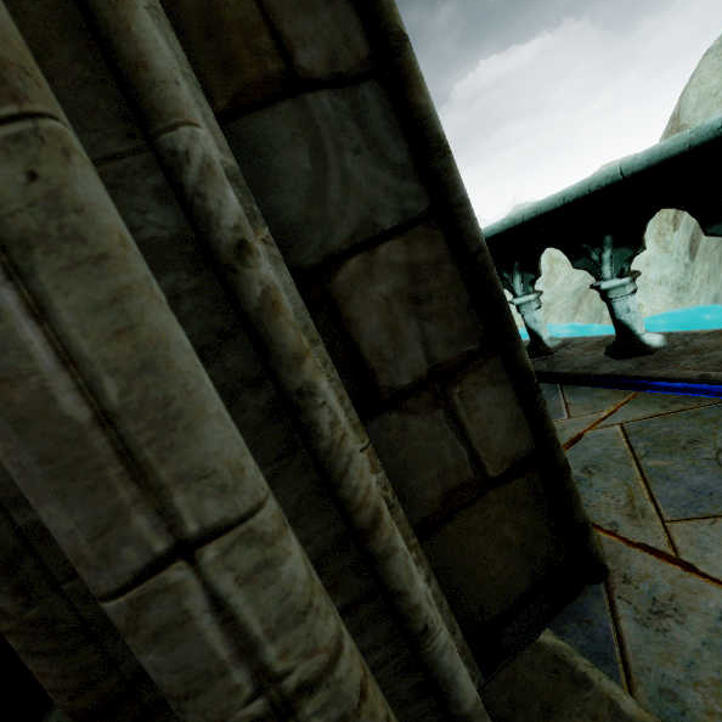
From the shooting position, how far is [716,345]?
2.47 metres

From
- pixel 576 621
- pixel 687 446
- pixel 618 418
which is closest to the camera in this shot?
pixel 576 621

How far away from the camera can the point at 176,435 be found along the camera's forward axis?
1.61 ft

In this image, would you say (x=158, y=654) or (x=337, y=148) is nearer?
(x=158, y=654)

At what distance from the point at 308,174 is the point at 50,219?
2.51ft

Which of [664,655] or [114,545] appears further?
[664,655]

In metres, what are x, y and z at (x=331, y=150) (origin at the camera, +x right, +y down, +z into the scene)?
(-0.08, -0.59, 1.11)

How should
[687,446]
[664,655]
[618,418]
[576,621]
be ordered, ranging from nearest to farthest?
[664,655], [576,621], [687,446], [618,418]

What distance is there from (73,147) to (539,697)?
142cm

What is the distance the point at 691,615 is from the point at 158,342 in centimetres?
173

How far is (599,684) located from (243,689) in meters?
0.89

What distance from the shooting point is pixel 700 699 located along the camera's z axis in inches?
40.9

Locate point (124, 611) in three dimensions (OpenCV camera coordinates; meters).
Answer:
(-0.29, 0.31, 0.47)

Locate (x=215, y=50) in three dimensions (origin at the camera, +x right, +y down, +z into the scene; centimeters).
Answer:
(-37, -79, 101)

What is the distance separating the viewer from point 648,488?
1.80 m

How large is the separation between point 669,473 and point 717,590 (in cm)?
66

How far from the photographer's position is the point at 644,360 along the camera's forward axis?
270cm

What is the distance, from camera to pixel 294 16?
1.06m

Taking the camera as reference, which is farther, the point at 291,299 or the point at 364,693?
the point at 291,299

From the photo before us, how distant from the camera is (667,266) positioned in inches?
763

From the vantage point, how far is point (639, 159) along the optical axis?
7.21 feet

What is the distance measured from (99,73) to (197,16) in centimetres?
59

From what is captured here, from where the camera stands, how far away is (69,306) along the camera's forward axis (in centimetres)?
45
